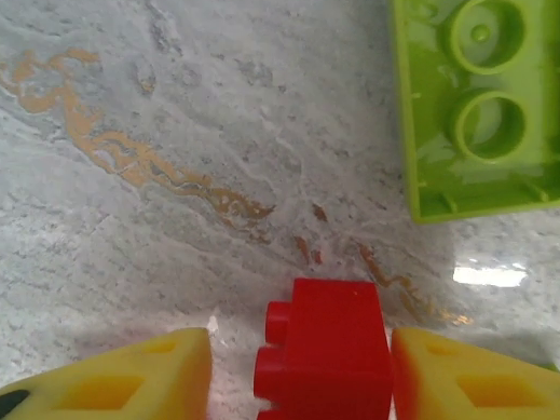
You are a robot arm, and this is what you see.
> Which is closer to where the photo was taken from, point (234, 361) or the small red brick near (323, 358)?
the small red brick near (323, 358)
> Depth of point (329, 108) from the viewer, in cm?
about 8.6 cm
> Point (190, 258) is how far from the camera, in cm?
about 10.2 cm
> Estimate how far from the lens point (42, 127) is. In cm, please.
about 9.4 cm
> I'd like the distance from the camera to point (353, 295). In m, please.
about 0.094 m
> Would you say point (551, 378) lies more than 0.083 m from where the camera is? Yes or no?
no
